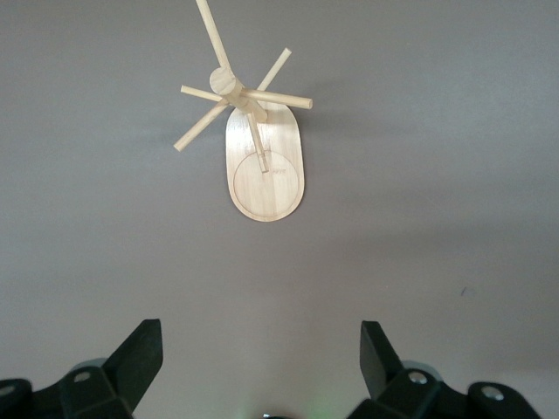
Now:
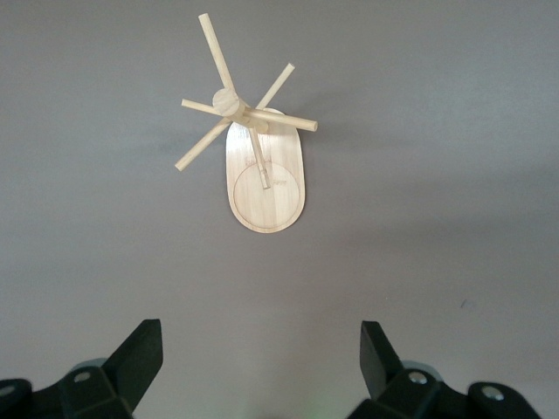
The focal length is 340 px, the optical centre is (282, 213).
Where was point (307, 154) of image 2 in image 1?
[305, 142]
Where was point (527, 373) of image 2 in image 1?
[529, 361]
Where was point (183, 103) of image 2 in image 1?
[182, 89]
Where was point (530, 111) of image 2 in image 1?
[528, 97]
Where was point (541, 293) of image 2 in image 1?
[542, 280]
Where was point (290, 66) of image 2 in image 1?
[287, 51]
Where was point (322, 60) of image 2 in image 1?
[320, 49]
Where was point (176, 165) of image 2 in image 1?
[175, 145]
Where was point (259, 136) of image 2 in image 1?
[258, 125]
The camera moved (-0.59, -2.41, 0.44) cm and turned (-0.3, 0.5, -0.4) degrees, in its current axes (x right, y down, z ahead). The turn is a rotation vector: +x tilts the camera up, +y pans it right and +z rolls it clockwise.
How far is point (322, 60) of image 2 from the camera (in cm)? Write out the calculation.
Same point in image 1: (320, 49)
Lens distortion: small
Corrected for the turn = (320, 49) rotated by (0.3, -0.5, 0.4) degrees = (318, 47)
Disparity in y = 47 − 60 = -13 px
Pixels from centre = 47 − 213 = -166 px
Depth = (focal length × move down − pixels from centre × move ahead) ÷ disparity = (340 × (-2.41) − (-166) × 0.44) ÷ (-13) = (-819.4 − (-73.04)) ÷ (-13) = -746.36 ÷ (-13) = 57.4 cm
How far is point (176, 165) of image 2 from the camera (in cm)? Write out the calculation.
Same point in image 1: (175, 145)
Lens distortion: small
Corrected for the turn = (175, 145) rotated by (0.3, -0.5, 0.4) degrees = (172, 142)
Disparity in y = 142 − 165 = -23 px
Pixels from centre = 142 − 213 = -71 px
Depth = (focal length × move down − pixels from centre × move ahead) ÷ disparity = (340 × (-2.41) − (-71) × 0.44) ÷ (-23) = (-819.4 − (-31.24)) ÷ (-23) = -788.16 ÷ (-23) = 34.3 cm
